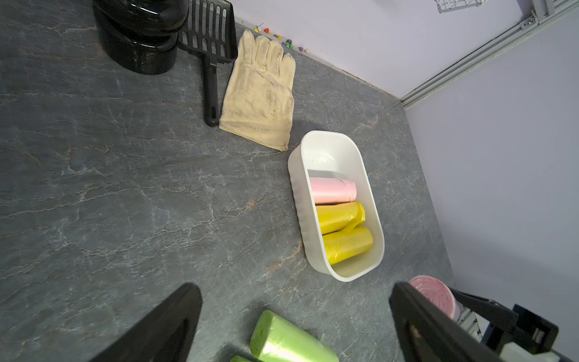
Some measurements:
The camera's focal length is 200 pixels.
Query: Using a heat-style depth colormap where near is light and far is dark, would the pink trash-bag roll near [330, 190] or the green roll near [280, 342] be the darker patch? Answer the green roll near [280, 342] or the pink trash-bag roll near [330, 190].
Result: the pink trash-bag roll
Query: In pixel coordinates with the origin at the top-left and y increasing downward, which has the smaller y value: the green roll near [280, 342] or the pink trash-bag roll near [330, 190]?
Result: the pink trash-bag roll
